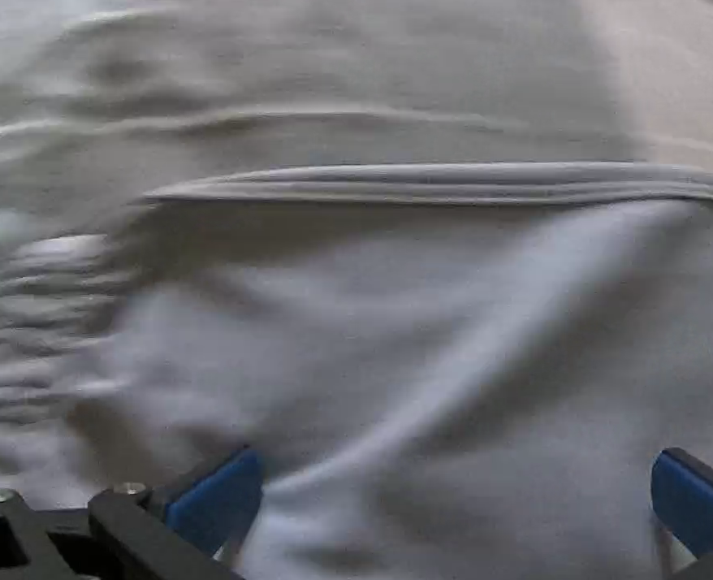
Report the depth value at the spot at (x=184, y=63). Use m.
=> Roughly 0.245 meters.
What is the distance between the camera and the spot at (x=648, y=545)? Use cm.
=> I'd estimate 13.6 centimeters.
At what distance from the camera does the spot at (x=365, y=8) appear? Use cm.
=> Around 26.9 centimeters.
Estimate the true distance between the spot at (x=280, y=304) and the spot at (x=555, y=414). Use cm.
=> Straight line: 8.4 centimeters.
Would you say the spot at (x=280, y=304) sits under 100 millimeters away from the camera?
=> Nope.
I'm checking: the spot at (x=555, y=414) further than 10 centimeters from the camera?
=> Yep.
